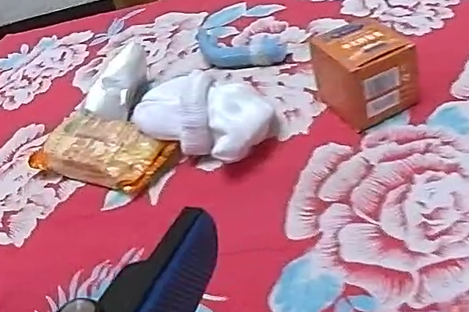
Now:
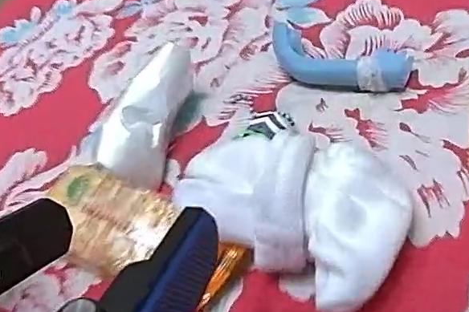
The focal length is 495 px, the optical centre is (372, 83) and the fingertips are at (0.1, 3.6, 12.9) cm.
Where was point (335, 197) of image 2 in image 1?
[223, 97]
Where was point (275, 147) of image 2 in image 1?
[191, 76]
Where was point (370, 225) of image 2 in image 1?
[244, 112]
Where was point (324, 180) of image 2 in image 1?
[218, 91]
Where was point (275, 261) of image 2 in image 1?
[192, 142]
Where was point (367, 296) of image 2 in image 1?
[243, 153]
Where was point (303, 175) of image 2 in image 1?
[206, 87]
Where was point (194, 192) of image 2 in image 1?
[145, 109]
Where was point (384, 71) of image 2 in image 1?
[267, 51]
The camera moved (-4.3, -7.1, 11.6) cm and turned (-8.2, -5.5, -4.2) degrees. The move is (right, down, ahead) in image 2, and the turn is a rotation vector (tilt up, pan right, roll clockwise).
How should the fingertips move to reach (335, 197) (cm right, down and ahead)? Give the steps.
In image 1: (223, 97)
Lens distortion: small
Without the rotation = (223, 97) rotated by (8.2, 5.5, 4.2) degrees = (275, 17)
Parallax in y = 17 − 197 = -180 px
Pixels from centre = 17 − 83 = -66 px
Depth = (focal length × move down − pixels from centre × move ahead) ÷ parallax = (495 × (-7.1) − (-66) × 11.6) ÷ (-180) = (-3514.5 − (-765.6)) ÷ (-180) = -2748.9 ÷ (-180) = 15.3 cm
Right of the camera = (x − centre x) × depth ÷ focal length = (335 − 372) × 15.3 ÷ 495 = -1.1 cm
Down from the camera = (y − centre y) × depth ÷ focal length = (197 − 83) × 15.3 ÷ 495 = 3.5 cm
Offset = (right, down, depth) − fingertips = (-1.1, 3.5, 15.3) − (0.1, 3.6, 12.9) = (-1.2, -0.1, 2.4) cm
Between the fingers? no
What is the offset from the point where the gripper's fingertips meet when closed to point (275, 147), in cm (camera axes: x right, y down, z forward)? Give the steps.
In image 1: (191, 76)
Lens distortion: small
Without the rotation = (191, 76) rotated by (8.2, 5.5, 4.2) degrees = (245, -6)
Parallax in y = -6 − 147 = -153 px
Pixels from centre = -6 − 83 = -89 px
Depth = (focal length × move down − pixels from centre × move ahead) ÷ parallax = (495 × (-7.1) − (-89) × 11.6) ÷ (-153) = (-3514.5 − (-1032.4)) ÷ (-153) = -2482.1 ÷ (-153) = 16.2 cm
Right of the camera = (x − centre x) × depth ÷ focal length = (275 − 372) × 16.2 ÷ 495 = -3.2 cm
Down from the camera = (y − centre y) × depth ÷ focal length = (147 − 83) × 16.2 ÷ 495 = 2.1 cm
Offset = (right, down, depth) − fingertips = (-3.2, 2.1, 16.2) − (0.1, 3.6, 12.9) = (-3.3, -1.5, 3.3) cm
Between the fingers? no
